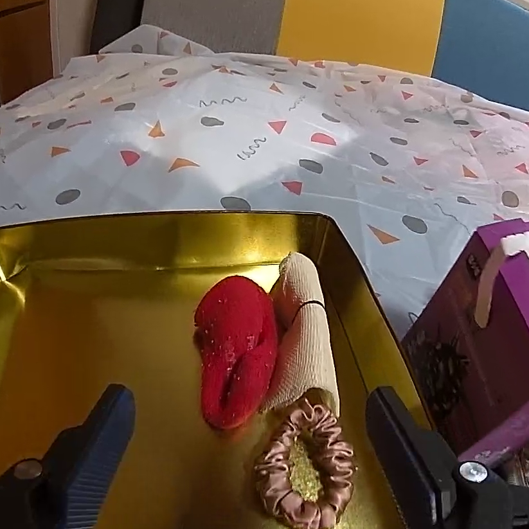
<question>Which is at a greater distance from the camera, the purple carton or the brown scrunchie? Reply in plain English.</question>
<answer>Of the purple carton and the brown scrunchie, the more remote from the camera is the brown scrunchie.</answer>
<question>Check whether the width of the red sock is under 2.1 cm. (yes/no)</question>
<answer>No</answer>
